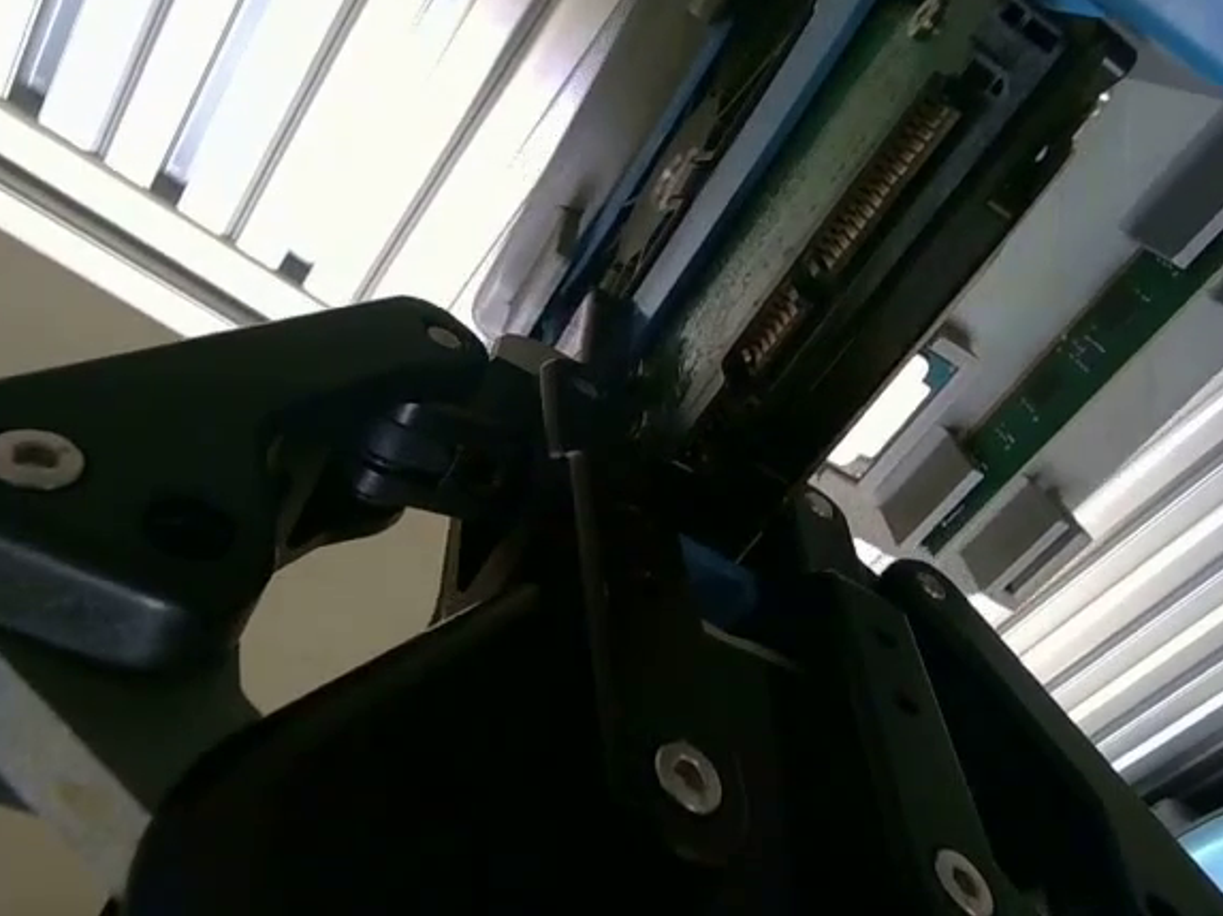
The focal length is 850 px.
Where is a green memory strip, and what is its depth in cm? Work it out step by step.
Pixel: (1149, 291)
Edge pixels: (1071, 326), (1117, 371)
Size in pixels = sqrt((1117 - 1071)**2 + (371 - 326)**2) = 64 px
True size ~ 1.8 cm
Distance = focal length * true size / size in pixels = 850 * 1.8 / 64 = 23.9 cm
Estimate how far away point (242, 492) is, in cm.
7.6
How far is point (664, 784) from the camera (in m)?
0.065
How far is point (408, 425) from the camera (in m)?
0.104
